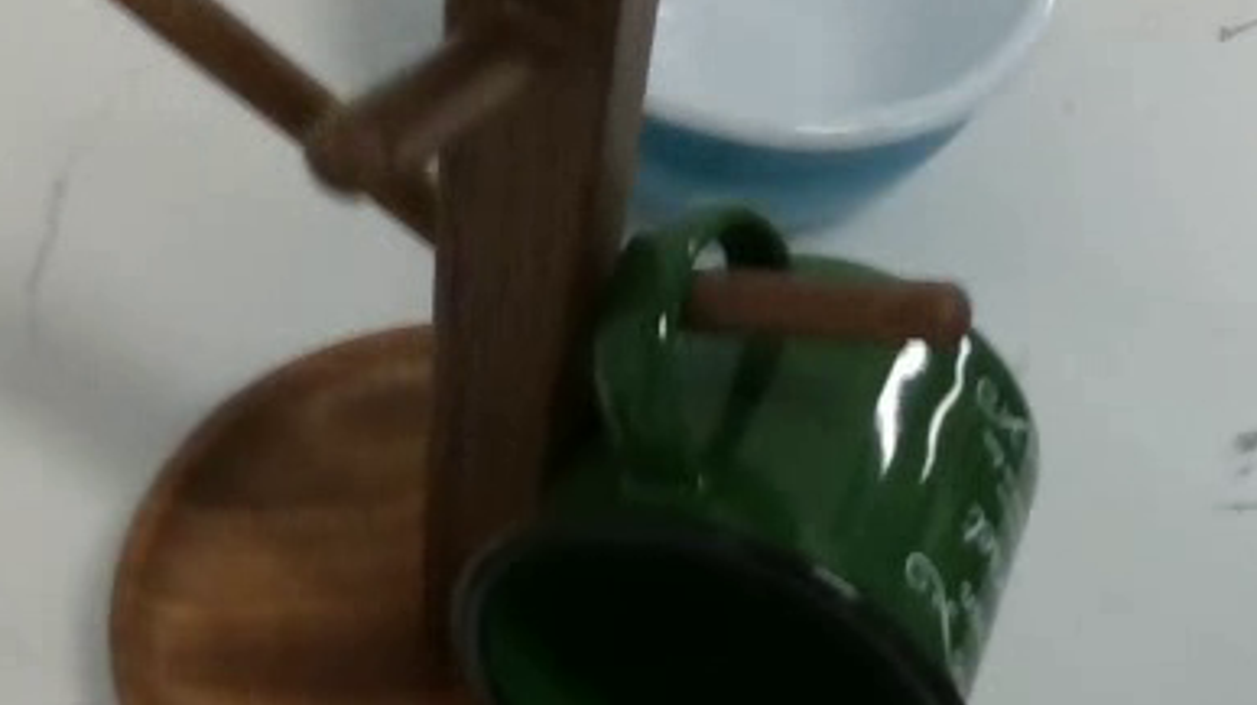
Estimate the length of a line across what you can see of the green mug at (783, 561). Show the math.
Actual span ≈ 7.4 cm
Edge pixels: (577, 460), (979, 657)
Span in the image = √((979 − 577)² + (657 − 460)²) = 448 px
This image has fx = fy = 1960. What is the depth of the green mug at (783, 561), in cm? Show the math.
Distance = focal length × actual span / span in the image = 1960 × 7.4 / 448 = 32.4 cm
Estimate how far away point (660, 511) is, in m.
0.303
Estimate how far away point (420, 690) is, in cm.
39.7
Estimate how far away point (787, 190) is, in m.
0.454
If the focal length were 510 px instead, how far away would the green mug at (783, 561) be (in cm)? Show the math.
Distance = focal length × actual span / span in the image = 510 × 7.4 / 448 = 8.4 cm
